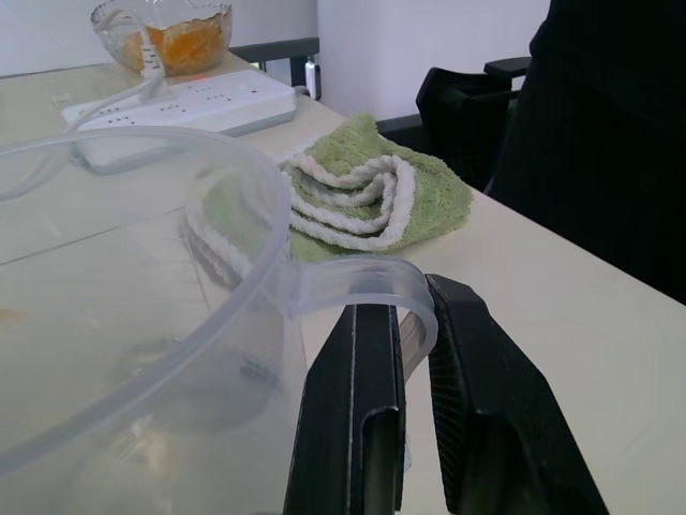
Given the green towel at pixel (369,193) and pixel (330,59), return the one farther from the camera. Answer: pixel (330,59)
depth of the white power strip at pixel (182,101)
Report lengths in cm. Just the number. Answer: 38.1
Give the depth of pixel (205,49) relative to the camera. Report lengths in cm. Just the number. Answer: 45.3
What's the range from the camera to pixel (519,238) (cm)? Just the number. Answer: 26.6
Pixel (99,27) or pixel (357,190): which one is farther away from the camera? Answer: pixel (99,27)
